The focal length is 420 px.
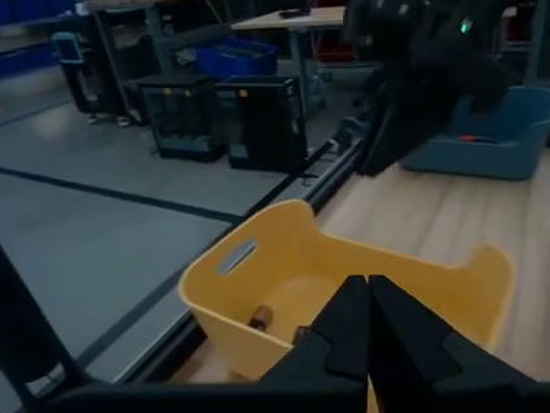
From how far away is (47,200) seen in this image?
2.73m

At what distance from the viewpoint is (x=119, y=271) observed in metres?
1.92

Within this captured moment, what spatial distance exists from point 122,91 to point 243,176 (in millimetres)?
1709

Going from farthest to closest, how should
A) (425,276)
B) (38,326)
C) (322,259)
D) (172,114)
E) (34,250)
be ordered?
1. (172,114)
2. (34,250)
3. (38,326)
4. (322,259)
5. (425,276)

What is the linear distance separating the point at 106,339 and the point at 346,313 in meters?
1.65

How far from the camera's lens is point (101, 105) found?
3867 mm

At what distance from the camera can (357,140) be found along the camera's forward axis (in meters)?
0.62

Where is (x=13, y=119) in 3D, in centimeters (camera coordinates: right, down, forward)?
(-256.2, -85.3, 448.1)

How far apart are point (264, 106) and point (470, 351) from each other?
8.052ft

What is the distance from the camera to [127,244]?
2.11 m

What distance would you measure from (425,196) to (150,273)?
157.5 cm

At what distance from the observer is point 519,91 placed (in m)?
0.54

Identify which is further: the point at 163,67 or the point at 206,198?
the point at 163,67

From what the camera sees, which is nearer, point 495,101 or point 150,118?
point 495,101

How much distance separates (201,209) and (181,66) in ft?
5.83

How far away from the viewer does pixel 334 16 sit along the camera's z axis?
9.514 feet

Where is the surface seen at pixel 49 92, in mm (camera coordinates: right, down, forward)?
(-2341, -1192, 4726)

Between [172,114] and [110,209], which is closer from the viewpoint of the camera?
[110,209]

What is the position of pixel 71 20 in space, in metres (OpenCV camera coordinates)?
(-1.633, -1.512, 3.653)

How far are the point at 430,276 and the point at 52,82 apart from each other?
521.7 cm

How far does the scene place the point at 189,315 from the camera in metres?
0.35

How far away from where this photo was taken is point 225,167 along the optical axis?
274.6cm

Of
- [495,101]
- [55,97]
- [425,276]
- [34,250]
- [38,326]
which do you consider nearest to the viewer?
[495,101]
